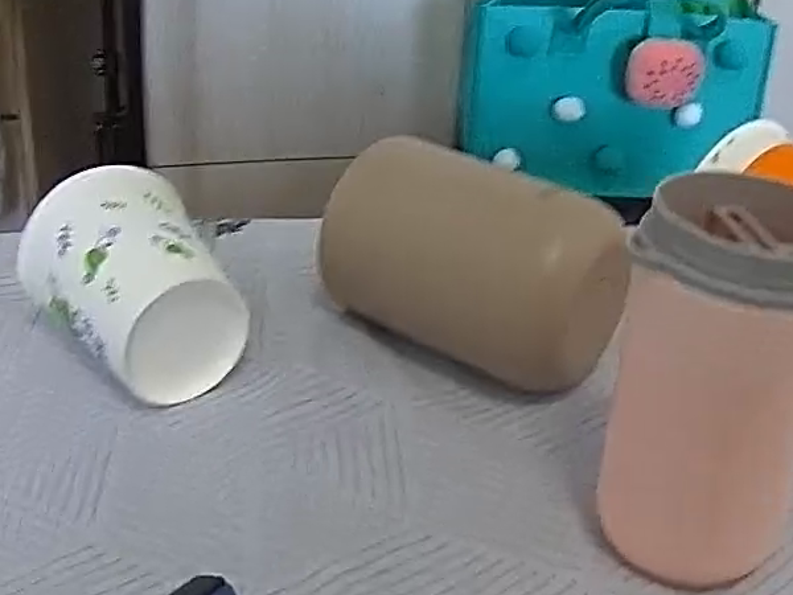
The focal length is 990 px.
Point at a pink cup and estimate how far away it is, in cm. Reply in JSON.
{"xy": [750, 271], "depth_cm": 23.2}
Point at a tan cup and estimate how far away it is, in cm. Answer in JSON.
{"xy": [506, 271], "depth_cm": 34.2}
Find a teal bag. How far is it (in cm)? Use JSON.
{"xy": [595, 81], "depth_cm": 89.3}
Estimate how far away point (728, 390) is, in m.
0.248
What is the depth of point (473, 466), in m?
0.331
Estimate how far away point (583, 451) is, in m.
0.346
